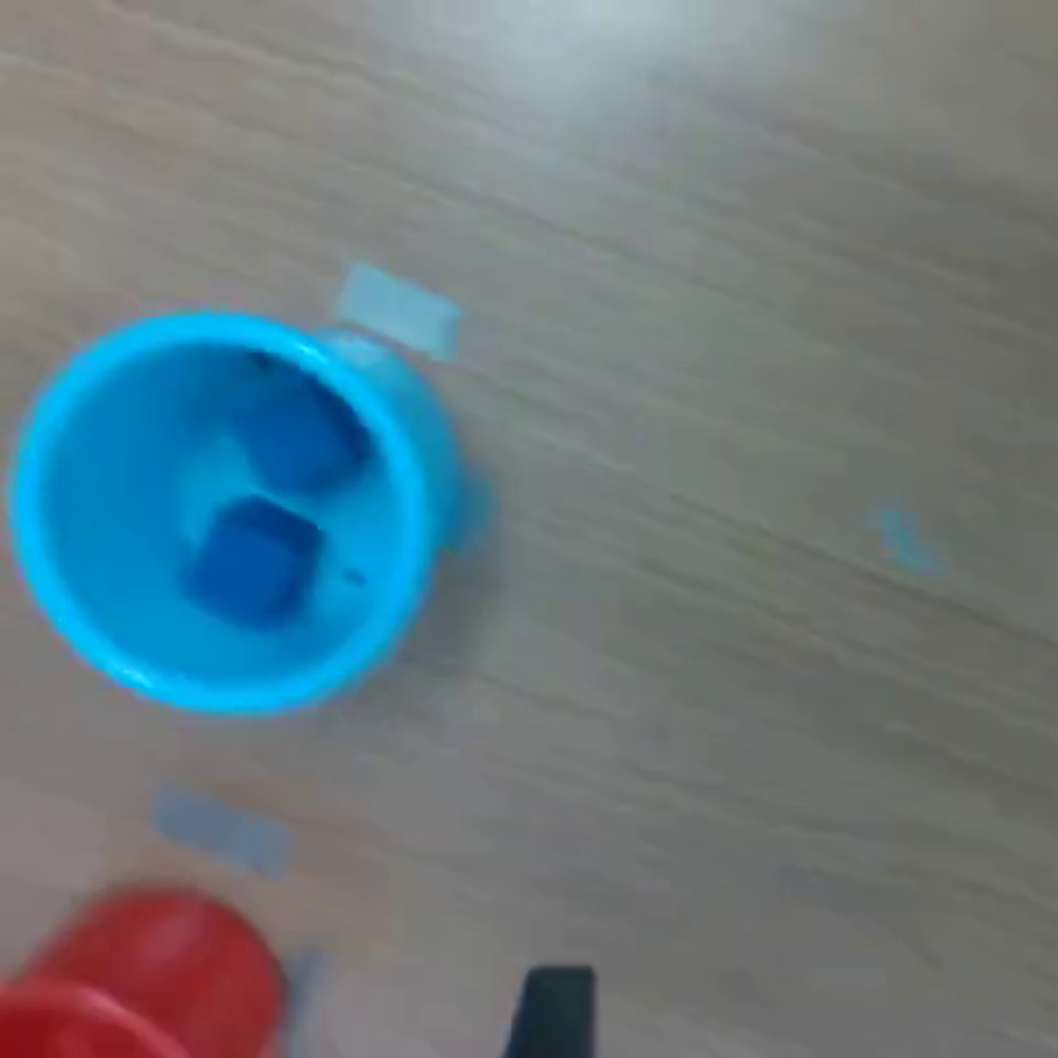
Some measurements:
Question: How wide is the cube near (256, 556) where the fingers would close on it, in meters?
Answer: 0.031 m

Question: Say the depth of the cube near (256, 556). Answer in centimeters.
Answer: 37.5 cm

